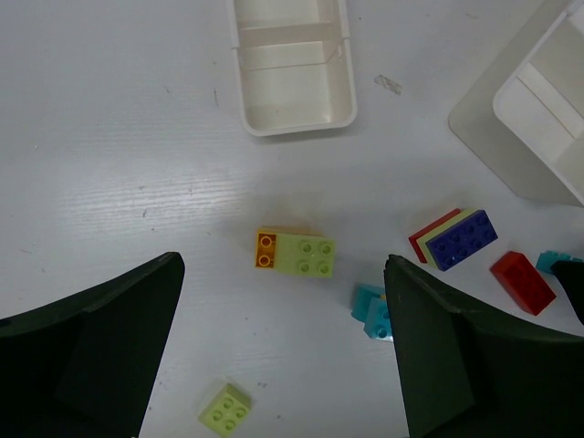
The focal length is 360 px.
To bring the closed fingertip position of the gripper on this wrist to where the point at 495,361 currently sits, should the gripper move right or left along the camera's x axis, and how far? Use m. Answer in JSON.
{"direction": "right", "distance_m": 0.042}

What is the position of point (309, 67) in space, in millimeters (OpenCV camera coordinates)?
(18, -153, 353)

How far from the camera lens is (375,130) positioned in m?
0.37

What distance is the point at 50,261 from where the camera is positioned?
0.34m

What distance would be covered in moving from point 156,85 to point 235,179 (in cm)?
11.7

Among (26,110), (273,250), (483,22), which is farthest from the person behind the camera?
(483,22)

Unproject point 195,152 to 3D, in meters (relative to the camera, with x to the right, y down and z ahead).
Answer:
(-0.094, -0.068, 0.350)

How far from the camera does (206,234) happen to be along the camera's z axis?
357 millimetres

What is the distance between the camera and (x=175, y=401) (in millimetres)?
365

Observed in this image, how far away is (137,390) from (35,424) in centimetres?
3.9

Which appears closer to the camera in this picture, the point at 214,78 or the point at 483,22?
the point at 214,78

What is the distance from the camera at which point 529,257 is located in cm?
39.8

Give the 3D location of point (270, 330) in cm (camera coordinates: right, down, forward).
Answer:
(-2.2, 11.2, 37.1)

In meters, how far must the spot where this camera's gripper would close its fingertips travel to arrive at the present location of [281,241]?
0.15

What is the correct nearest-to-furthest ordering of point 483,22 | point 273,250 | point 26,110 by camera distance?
point 273,250 < point 26,110 < point 483,22

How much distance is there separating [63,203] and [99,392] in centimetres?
30.9

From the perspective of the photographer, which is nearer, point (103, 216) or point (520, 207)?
point (103, 216)

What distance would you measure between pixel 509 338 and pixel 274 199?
308 millimetres

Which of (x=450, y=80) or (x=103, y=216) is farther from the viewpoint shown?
(x=450, y=80)

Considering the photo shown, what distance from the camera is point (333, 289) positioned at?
14.78 inches

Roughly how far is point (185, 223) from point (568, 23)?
0.40 meters

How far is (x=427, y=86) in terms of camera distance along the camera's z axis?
1.217 ft

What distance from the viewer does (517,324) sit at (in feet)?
0.25

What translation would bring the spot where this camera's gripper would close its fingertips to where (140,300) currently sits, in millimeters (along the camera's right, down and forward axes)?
(-41, 8, -39)

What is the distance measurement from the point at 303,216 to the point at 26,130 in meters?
0.28

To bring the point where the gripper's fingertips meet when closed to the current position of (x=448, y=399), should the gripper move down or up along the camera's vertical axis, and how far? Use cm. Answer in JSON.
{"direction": "down", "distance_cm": 2.5}

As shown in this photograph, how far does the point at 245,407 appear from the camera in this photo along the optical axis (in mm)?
355
